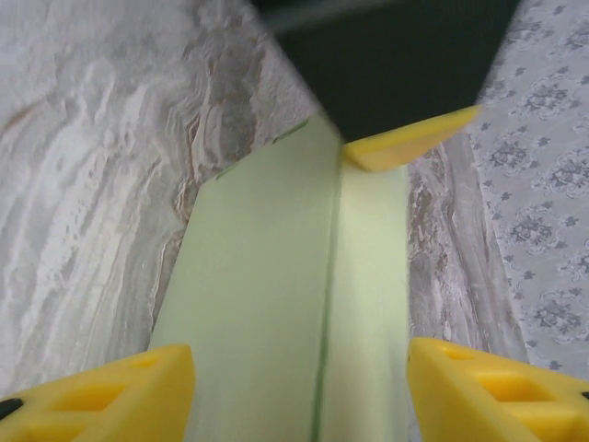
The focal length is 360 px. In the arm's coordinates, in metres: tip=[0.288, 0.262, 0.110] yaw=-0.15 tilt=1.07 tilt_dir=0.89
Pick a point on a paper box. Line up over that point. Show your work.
Paper box: at (268, 277)
Going straight down, the gripper lands at: (269, 359)
Error right in the picture ≈ 0.003 m
Error up in the picture ≈ 0.026 m
Picture right, in the arm's axes = (cos(yaw), sin(yaw)) = (cos(-0.15), sin(-0.15)) = (0.989, -0.149)
Picture up, in the arm's axes = (-sin(yaw), cos(yaw)) = (0.149, 0.989)
Move = error right × picture right + error up × picture up = 0.003 × (0.989, -0.149) + 0.026 × (0.149, 0.989) = (0.007, 0.025) m
New position = tip + move = (0.288, 0.262) + (0.007, 0.025) = (0.295, 0.287) m
Distance to move = √(0.007² + 0.025²) = 0.026 m
Lined up already (within 0.02 m)? 0.026 ≥ 0.02, so no
